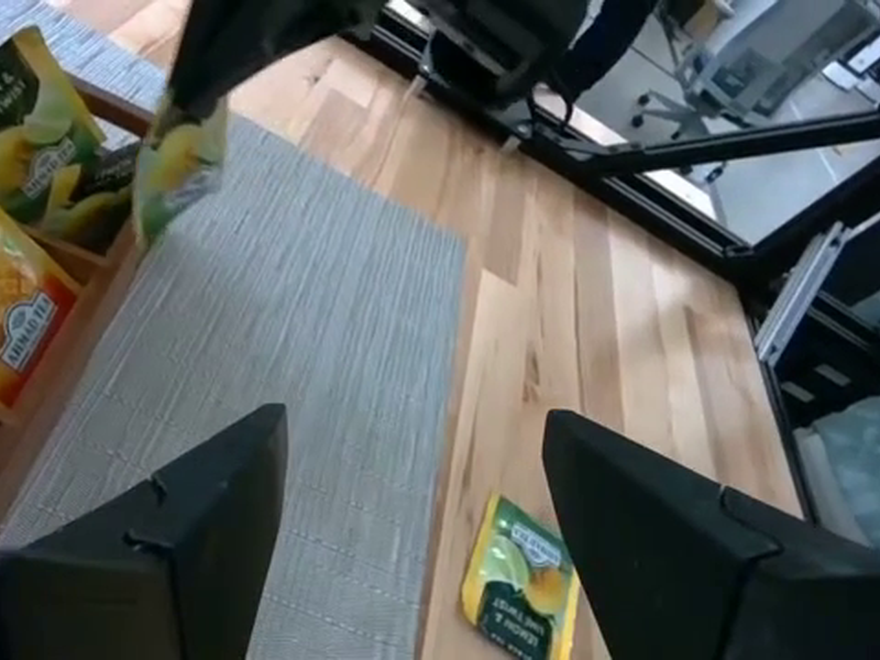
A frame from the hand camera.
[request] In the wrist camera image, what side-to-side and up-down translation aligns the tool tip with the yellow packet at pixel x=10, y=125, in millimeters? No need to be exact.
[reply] left 160, up 54
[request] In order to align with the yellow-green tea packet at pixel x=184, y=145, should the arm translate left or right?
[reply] left
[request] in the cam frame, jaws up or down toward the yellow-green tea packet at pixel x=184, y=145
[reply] up
